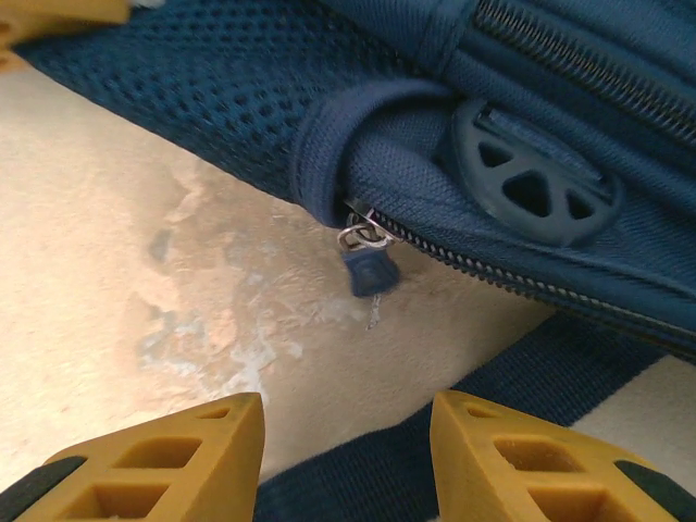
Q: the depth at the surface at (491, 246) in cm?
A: 7.0 cm
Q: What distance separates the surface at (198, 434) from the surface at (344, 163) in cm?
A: 5.2 cm
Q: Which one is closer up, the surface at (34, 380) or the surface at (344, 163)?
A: The surface at (344, 163)
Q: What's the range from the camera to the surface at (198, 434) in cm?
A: 7.2 cm
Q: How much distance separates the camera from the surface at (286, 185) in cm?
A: 8.2 cm
